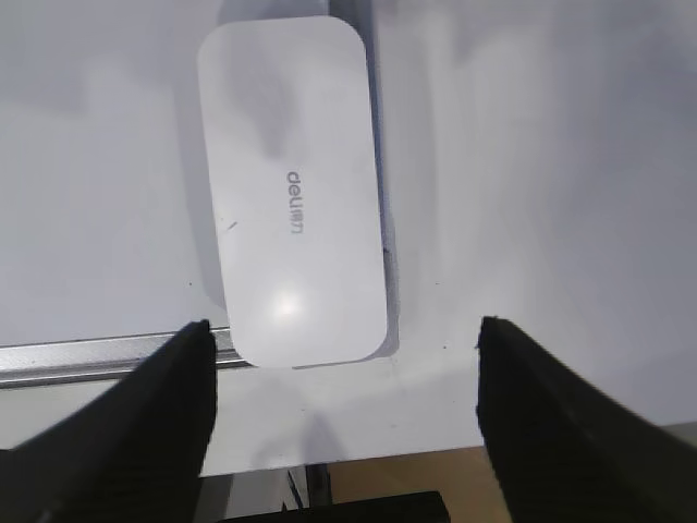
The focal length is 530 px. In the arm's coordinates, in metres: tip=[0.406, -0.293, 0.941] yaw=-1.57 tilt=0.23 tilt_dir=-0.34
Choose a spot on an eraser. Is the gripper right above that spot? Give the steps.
Eraser: pixel (292, 196)
Going straight down, the gripper lands at: (324, 262)
Gap right in the image ≈ -0.012 m
Gap up in the image ≈ 0.025 m
Image right, in the arm's axes = (cos(yaw), sin(yaw)) = (cos(-1.57), sin(-1.57)) = (0.001, -1.000)
Image up, in the arm's axes = (-sin(yaw), cos(yaw)) = (1.000, 0.001)
Move = gap right × image right + gap up × image up = -0.012 × (0.001, -1.000) + 0.025 × (1.000, 0.001) = (0.025, 0.012) m
New position = tip + move = (0.406, -0.293) + (0.025, 0.012) = (0.431, -0.281) m
Length of the move = √(0.025² + 0.012²) = 0.028 m
Lined up (within 0.02 m)? 0.028 ≥ 0.02, so no
